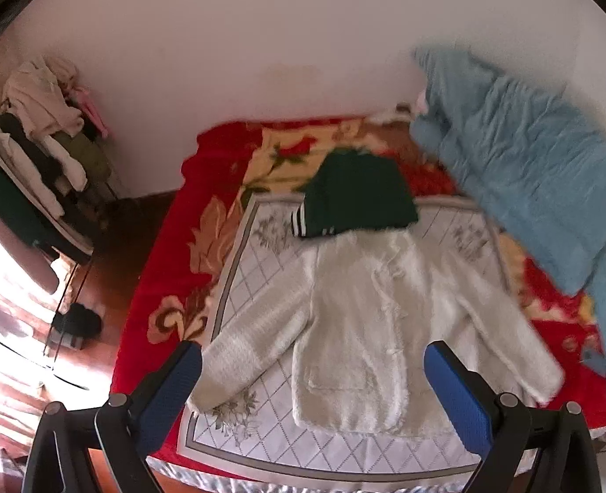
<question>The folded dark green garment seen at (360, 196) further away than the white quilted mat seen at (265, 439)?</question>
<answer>yes</answer>
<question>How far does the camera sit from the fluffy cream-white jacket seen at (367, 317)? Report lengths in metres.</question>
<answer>It's roughly 0.606 metres from the lens.</answer>
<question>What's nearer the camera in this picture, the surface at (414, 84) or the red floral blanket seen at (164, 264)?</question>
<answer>The red floral blanket seen at (164, 264) is the nearer one.</answer>
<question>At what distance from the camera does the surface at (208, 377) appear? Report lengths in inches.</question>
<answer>Roughly 22.1 inches.</answer>
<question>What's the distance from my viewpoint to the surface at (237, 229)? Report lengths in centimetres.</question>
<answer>Looks like 84.9 centimetres.</answer>
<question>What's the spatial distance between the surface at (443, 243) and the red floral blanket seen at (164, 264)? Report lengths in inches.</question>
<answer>Best guess: 34.1 inches.</answer>
